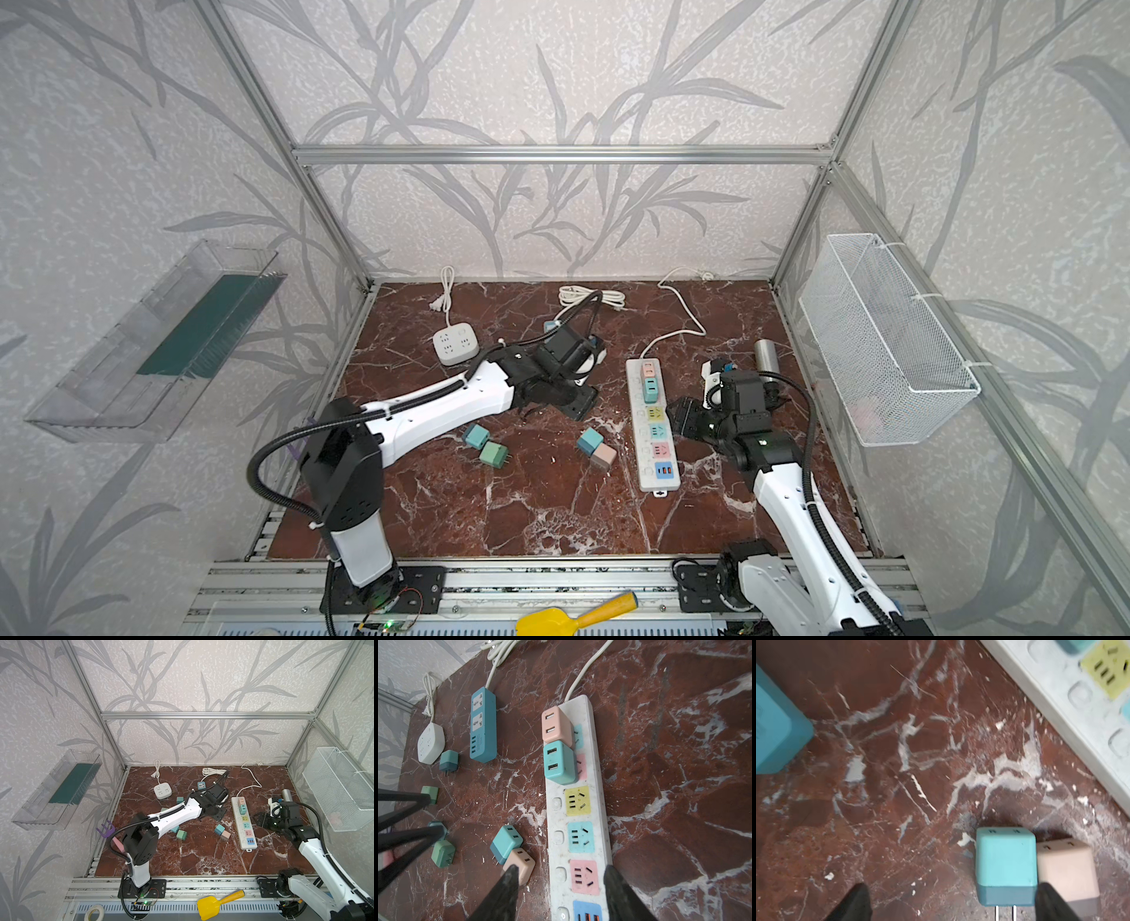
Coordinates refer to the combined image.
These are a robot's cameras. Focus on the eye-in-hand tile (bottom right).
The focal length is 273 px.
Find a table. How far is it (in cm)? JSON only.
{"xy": [861, 670], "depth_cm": 21.8}
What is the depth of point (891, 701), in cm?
21.8
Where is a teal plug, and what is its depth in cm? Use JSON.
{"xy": [1005, 867], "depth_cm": 18.8}
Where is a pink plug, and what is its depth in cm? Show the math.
Pixel: (1066, 872)
Edges: (1038, 881), (1096, 875)
Span in pixels = √((1096 - 1038)² + (881 - 875)²) = 58 px
Actual span ≈ 4.0 cm
Depth = focal length · actual span / span in pixels = 273 · 4.0 / 58 = 18.8 cm
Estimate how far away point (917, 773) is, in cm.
21.6
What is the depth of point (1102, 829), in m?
0.218
